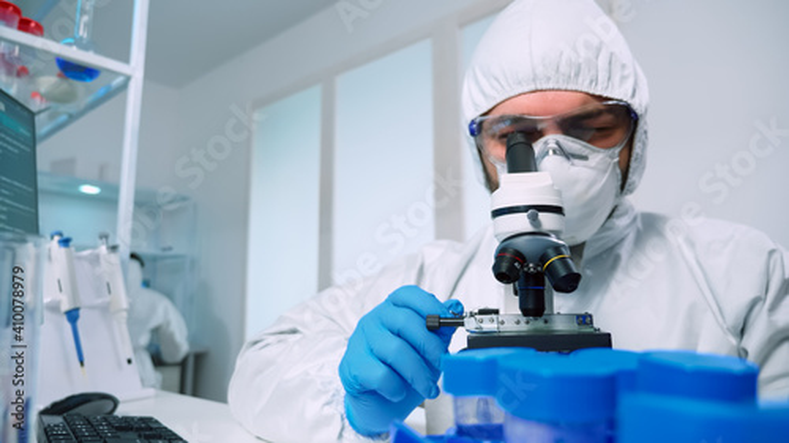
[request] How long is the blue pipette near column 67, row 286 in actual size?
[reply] 20.9 centimetres
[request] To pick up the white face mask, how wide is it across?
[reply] 11.6 centimetres
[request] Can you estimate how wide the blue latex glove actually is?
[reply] 9.5 centimetres
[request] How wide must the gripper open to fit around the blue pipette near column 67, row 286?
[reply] 2.9 centimetres
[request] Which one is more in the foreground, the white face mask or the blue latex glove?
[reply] the blue latex glove
